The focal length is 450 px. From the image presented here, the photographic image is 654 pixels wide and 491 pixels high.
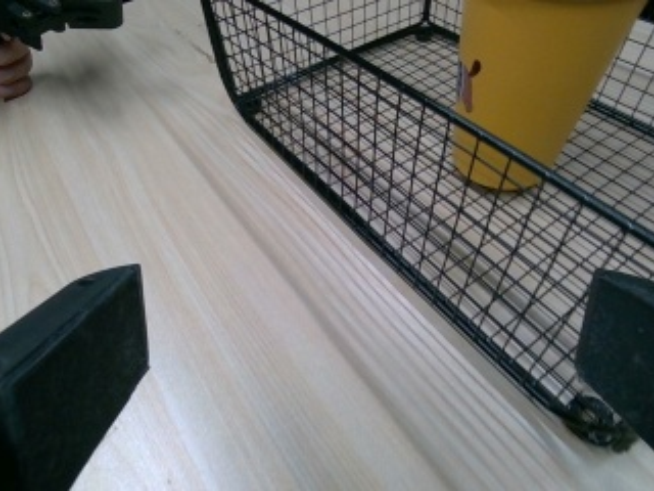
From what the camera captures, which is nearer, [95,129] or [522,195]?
[522,195]

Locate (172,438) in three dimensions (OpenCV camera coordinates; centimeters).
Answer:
(-6.7, 8.4, 19.0)

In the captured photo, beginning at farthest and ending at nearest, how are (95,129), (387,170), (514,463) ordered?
1. (95,129)
2. (387,170)
3. (514,463)

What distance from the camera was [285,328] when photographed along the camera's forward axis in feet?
0.73

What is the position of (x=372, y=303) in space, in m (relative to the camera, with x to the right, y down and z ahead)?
(0.023, 0.030, 0.230)

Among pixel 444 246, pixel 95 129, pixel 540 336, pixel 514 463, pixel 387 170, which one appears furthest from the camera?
pixel 95 129

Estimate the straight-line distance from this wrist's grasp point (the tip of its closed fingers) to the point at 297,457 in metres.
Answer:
0.11

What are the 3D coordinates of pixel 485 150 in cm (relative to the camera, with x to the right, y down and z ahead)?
(8.7, -5.2, 24.6)

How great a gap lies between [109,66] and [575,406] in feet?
1.47

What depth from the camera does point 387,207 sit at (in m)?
0.26

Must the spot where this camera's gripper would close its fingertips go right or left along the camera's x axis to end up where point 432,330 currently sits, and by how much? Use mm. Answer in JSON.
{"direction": "right", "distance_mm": 45}

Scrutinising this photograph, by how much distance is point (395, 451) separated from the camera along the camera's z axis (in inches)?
7.23

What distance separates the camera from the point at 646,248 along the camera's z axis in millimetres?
242

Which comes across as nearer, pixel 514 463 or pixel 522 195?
pixel 514 463

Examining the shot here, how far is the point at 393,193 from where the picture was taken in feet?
0.91

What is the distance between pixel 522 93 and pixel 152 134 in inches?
10.18

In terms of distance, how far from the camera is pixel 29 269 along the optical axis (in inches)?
10.06

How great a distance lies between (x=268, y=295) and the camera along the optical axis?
236 millimetres

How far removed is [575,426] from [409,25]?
0.36m

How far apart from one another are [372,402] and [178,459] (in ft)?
0.28

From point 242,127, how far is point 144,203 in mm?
96

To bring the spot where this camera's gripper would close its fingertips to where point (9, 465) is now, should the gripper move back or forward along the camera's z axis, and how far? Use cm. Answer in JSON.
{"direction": "back", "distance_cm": 5.8}

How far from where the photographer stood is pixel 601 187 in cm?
27.0

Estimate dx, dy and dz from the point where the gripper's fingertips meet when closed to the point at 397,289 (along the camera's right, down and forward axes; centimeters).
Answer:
(3.1, 1.7, 12.2)

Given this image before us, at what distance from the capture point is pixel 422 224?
0.26 m

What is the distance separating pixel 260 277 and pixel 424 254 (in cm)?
9.0

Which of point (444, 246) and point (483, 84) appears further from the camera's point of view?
point (444, 246)
